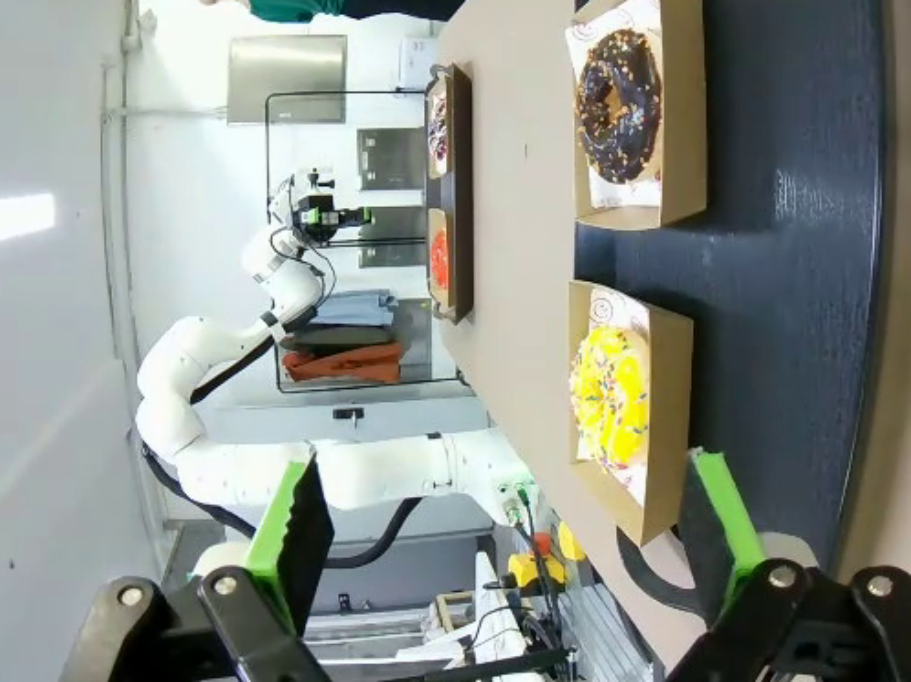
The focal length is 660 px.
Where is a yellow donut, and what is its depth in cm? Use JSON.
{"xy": [610, 368], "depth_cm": 40.0}
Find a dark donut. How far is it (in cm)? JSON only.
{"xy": [615, 127], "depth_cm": 37.8}
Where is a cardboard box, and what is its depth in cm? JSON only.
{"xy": [672, 331], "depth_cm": 34.7}
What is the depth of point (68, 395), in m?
2.97
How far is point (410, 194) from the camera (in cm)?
443.4
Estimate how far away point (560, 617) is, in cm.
102.0
